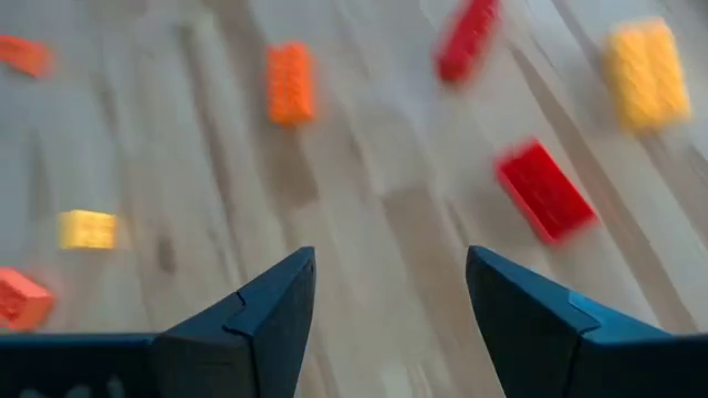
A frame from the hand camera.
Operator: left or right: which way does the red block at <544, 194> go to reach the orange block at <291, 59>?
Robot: left
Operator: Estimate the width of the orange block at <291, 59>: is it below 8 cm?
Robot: yes
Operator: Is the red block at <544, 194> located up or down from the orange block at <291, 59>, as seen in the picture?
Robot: down
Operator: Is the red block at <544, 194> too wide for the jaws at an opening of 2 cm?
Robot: yes
